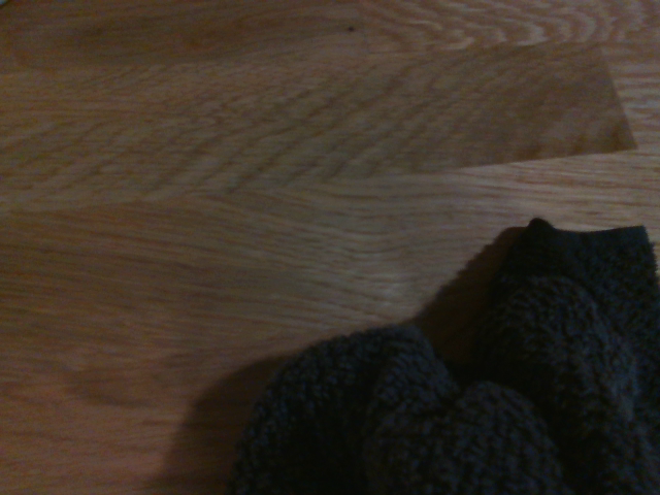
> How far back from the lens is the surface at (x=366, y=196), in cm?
About 20 cm.
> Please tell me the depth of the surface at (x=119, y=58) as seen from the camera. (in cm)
Somewhere near 21 cm.
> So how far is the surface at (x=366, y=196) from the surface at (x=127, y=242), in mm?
Straight line: 76 mm.
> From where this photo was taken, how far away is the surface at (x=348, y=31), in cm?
That's 23 cm.
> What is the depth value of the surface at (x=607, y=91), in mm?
Depth: 239 mm.
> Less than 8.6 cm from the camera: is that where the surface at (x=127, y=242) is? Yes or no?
No.
